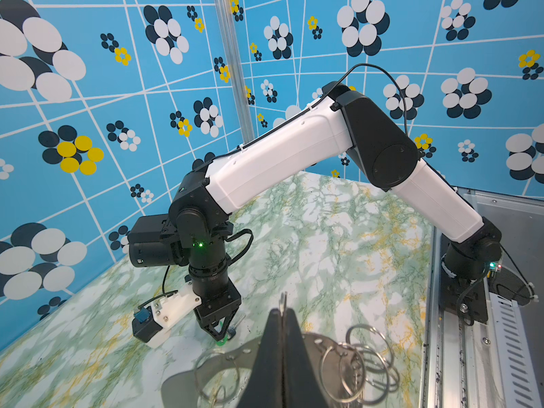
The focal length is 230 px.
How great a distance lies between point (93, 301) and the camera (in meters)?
0.554

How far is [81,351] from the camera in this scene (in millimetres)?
469

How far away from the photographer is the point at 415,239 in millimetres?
546

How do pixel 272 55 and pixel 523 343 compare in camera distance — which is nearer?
pixel 523 343

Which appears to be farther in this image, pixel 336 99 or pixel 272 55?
pixel 272 55

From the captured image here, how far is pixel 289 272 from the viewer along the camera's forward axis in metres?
0.530

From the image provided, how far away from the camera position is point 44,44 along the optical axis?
1.479 ft

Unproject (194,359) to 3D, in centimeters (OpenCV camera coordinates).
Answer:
(-13.5, 25.4, 42.4)

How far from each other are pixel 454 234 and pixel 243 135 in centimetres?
84.0

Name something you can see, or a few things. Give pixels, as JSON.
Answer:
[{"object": "keyring", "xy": [331, 352]}]

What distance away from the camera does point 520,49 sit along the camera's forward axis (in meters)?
0.451

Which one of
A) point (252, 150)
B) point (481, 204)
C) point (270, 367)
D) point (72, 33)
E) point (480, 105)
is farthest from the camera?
point (481, 204)

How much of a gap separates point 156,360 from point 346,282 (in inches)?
15.21

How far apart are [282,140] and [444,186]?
0.206 m

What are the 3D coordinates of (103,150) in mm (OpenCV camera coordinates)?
(-422, -128, 581)

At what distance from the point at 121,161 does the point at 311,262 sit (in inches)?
21.95

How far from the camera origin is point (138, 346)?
1.500 feet

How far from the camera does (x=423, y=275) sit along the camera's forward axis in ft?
1.551
